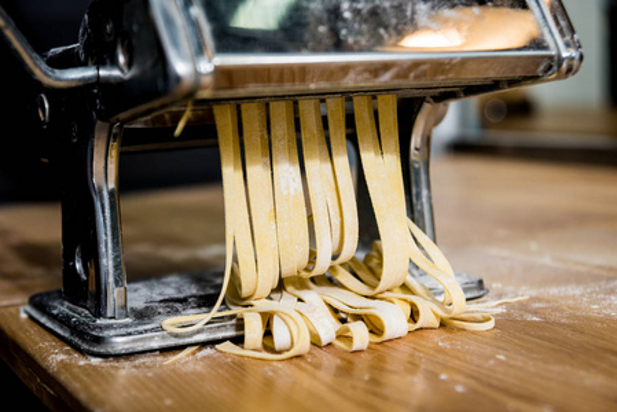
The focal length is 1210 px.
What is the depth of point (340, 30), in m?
0.45
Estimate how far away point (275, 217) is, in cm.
48.8
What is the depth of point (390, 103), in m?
0.50
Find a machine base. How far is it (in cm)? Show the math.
Pixel: (157, 309)
Endpoints: (37, 322), (483, 284)
Size in the image = √((483 - 37)² + (322 - 284)²) = 448 px
Physical size ≈ 18.5 cm
Depth = focal length · physical size / size in the image = 1210 · 18.5 / 448 = 50.0 cm
